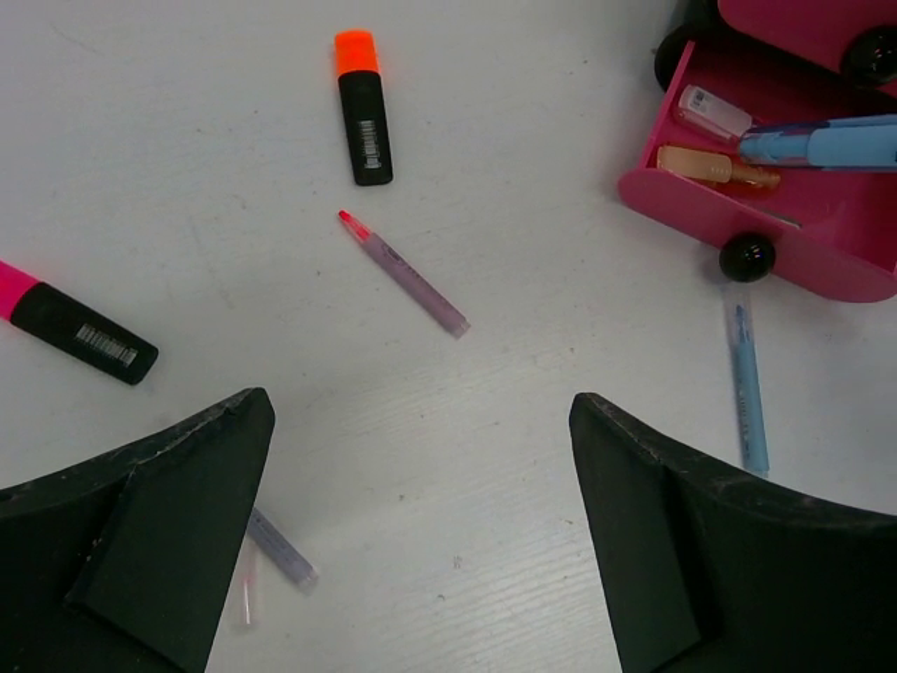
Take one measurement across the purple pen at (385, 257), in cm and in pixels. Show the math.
Real size ≈ 10.6 cm
Opposite edges: (338, 212), (465, 333)
Apparent size = √((465 - 338)² + (333 - 212)²) = 175 px
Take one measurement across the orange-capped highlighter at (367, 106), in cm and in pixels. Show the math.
Real size ≈ 2.7 cm
Opposite edges: (342, 111), (384, 104)
Apparent size = √((384 - 342)² + (111 - 104)²) = 43 px
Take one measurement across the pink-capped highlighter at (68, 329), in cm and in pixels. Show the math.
Real size ≈ 2.6 cm
Opposite edges: (59, 348), (82, 303)
Apparent size = √((82 - 59)² + (348 - 303)²) = 51 px
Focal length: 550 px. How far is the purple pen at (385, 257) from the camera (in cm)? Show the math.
Depth = focal length · real size / apparent size = 550 · 10.6 / 175 = 33.3 cm
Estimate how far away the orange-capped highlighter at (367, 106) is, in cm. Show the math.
Depth = focal length · real size / apparent size = 550 · 2.7 / 43 = 34.5 cm
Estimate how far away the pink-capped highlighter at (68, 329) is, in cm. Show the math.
Depth = focal length · real size / apparent size = 550 · 2.6 / 51 = 28.0 cm
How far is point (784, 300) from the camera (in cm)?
35.7
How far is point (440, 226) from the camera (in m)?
0.344
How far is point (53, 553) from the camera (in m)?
0.068
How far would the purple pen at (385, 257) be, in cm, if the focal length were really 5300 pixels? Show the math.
Depth = focal length · real size / apparent size = 5300 · 10.6 / 175 = 321.0 cm
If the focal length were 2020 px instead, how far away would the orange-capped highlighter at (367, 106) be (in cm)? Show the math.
Depth = focal length · real size / apparent size = 2020 · 2.7 / 43 = 126.8 cm
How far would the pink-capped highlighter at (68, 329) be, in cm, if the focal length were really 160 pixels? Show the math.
Depth = focal length · real size / apparent size = 160 · 2.6 / 51 = 8.2 cm
